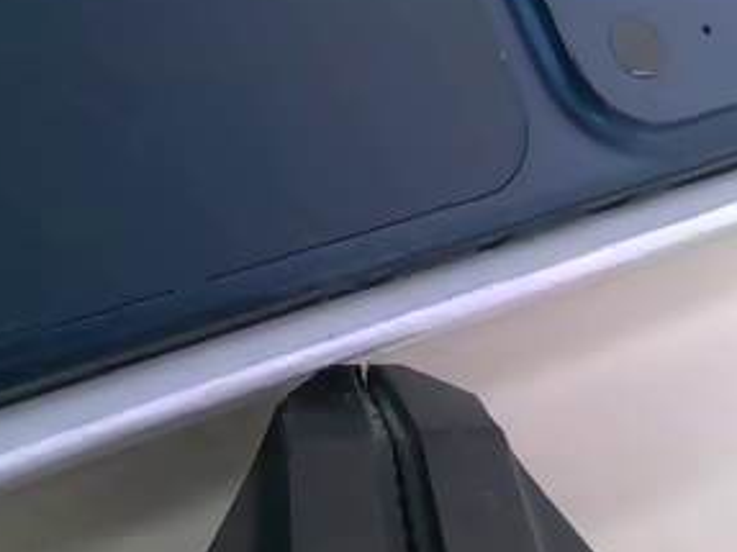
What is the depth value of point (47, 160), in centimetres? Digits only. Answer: 8.5
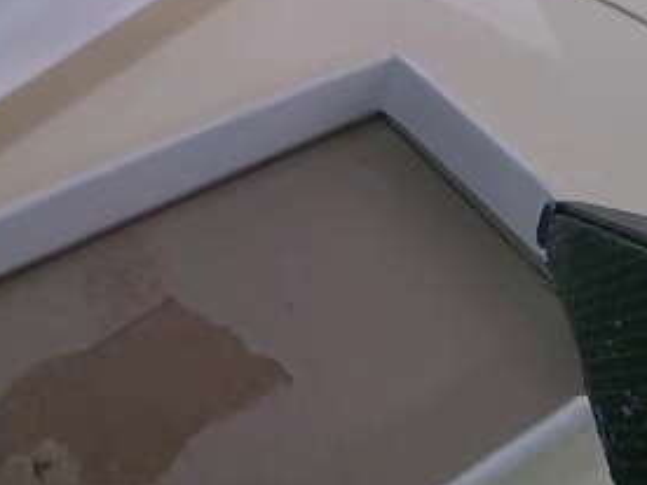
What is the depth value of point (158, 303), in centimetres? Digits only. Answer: 20.7
